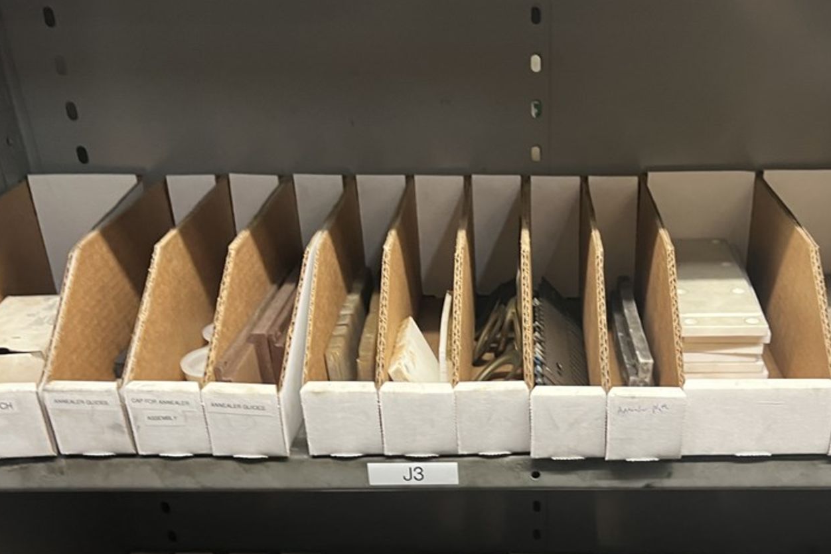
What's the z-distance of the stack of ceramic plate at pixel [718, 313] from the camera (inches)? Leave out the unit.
38.8
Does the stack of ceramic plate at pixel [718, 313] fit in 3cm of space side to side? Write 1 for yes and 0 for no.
0
